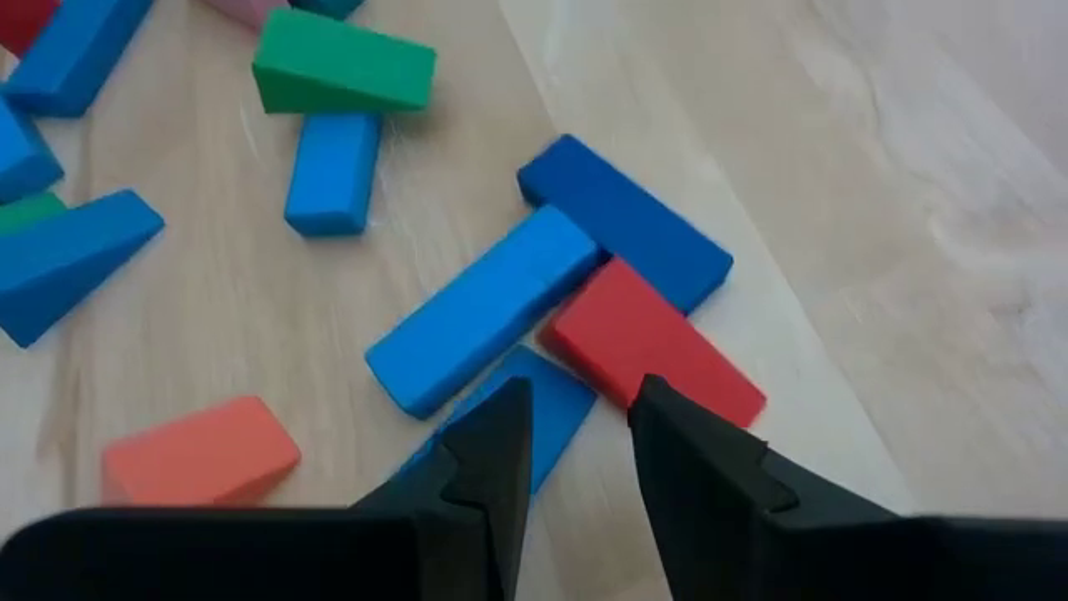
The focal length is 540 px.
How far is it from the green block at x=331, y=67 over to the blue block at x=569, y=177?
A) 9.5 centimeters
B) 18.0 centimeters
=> A
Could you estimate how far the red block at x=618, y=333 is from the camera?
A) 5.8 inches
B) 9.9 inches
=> A
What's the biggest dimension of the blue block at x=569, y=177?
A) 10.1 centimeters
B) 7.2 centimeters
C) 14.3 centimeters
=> B
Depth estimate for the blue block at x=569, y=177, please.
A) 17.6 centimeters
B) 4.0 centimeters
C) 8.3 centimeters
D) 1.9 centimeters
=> A
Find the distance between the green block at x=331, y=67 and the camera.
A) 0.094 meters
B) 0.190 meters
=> B
